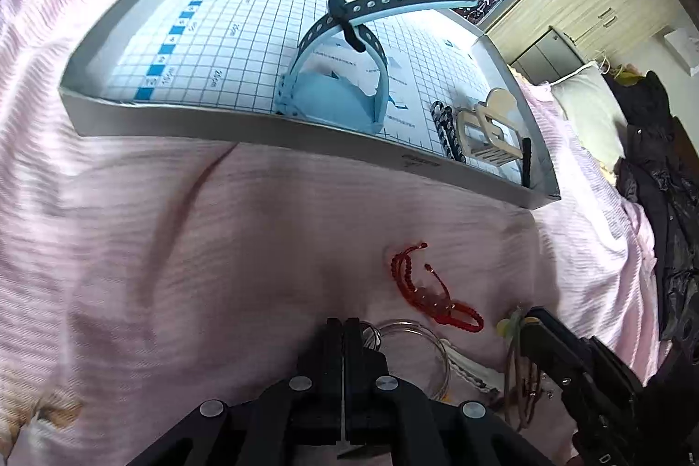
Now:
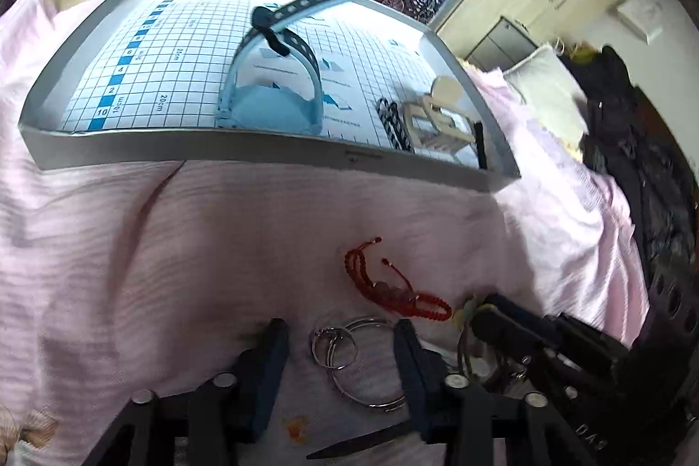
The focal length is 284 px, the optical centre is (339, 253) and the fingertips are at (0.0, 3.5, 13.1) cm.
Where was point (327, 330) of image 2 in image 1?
[366, 329]
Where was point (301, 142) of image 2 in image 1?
[361, 140]
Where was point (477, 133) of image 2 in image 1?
[525, 149]
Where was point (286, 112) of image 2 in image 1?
[347, 106]
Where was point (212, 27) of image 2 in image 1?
[270, 5]
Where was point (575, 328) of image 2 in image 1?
[605, 356]
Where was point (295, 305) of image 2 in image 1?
[339, 301]
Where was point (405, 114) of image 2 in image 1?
[459, 120]
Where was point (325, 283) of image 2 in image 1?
[369, 282]
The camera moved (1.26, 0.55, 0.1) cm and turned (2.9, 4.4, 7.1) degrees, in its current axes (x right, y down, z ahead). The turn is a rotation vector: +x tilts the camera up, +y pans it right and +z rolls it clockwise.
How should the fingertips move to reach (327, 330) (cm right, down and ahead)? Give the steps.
Match in image 1: (366, 329)
Lens distortion: small
Without the rotation = (366, 329) rotated by (-2.9, -4.4, -7.1) degrees = (355, 341)
Parallax in x = 355 − 327 = 28 px
Pixels from centre = 355 − 339 = 16 px
Depth = (focal length × move right − pixels from centre × move ahead) ÷ parallax = (284 × 1.26 − 16 × 0.1) ÷ 28 = (357.84 − 1.6) ÷ 28 = 356.24 ÷ 28 = 12.7 cm
Right of the camera ≈ -0.5 cm
Down from the camera ≈ 3.6 cm
Offset = (right, down, depth) − fingertips = (-0.5, 3.6, 12.7) − (0.0, 3.5, 13.1) = (-0.5, 0.1, -0.4) cm
If I closed now, would that point be between the fingertips? yes
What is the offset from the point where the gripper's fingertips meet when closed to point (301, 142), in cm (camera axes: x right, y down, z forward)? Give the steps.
Match in image 1: (361, 140)
Lens distortion: too large to triangulate
Depth by eye ≈ 12.5 cm
Right of the camera ≈ -1.8 cm
Down from the camera ≈ -5.2 cm
Offset = (right, down, depth) − fingertips = (-1.8, -5.2, 12.5) − (0.0, 3.5, 13.1) = (-1.8, -8.7, -0.6) cm
If I closed now, would that point be between the fingertips? no
